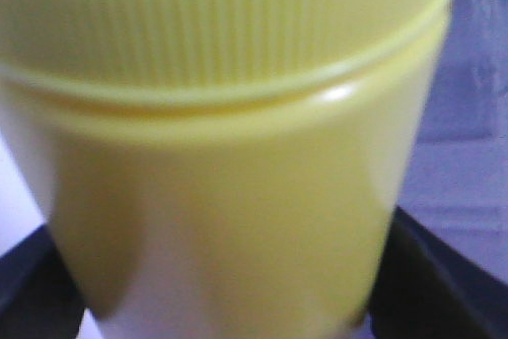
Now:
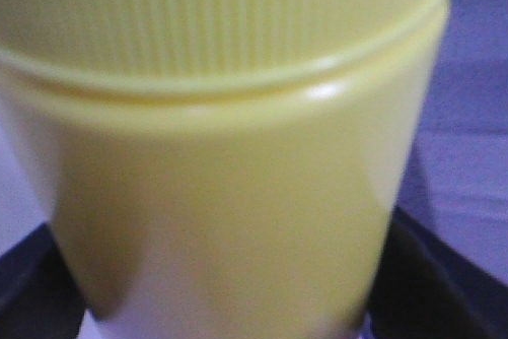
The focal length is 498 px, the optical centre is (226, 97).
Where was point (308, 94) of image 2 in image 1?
moved
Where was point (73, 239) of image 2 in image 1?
on the gripper
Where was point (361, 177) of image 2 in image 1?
moved
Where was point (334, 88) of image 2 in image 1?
moved
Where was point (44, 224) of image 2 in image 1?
on the gripper
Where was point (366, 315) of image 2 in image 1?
on the gripper
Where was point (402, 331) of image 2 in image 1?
on the gripper
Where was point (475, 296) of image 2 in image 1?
on the gripper
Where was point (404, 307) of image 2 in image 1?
on the gripper
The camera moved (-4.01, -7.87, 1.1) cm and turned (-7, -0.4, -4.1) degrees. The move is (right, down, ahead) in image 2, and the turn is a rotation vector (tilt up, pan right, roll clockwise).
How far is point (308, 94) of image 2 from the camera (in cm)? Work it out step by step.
In image 1: it moved, so can't triangulate
Estimated depth: about 6.0 cm
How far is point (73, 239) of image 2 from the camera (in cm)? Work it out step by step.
In image 1: it moves with the camera, so can't triangulate
Estimated depth: about 7.6 cm
